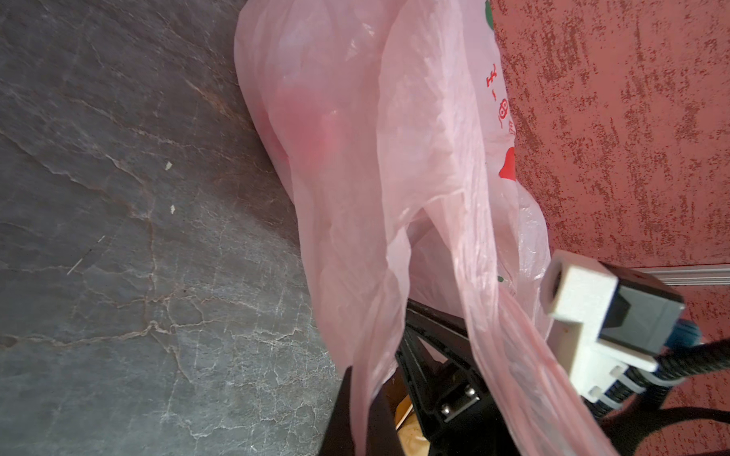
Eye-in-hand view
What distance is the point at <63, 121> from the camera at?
156 millimetres

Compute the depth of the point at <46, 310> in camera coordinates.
143 millimetres

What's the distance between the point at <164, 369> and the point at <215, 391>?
39 millimetres

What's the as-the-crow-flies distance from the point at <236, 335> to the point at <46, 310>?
104 millimetres

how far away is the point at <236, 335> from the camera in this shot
209 millimetres

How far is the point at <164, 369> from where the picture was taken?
175 millimetres

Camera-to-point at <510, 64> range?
434 millimetres

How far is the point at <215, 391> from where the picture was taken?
195 millimetres

